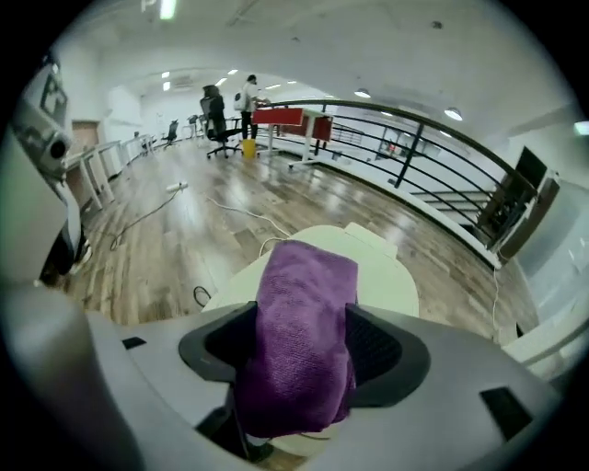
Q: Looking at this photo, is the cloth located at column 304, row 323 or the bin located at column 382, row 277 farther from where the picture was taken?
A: I think the bin.
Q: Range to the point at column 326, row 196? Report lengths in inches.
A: The point at column 326, row 196 sits about 48.9 in away.
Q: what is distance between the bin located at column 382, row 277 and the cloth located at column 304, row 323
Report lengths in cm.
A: About 14.1 cm.
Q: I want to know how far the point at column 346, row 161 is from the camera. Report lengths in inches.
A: Somewhere near 78.8 in.
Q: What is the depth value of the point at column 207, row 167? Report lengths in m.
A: I'd estimate 1.640 m.
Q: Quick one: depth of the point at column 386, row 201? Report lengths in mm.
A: It's roughly 1378 mm from the lens.
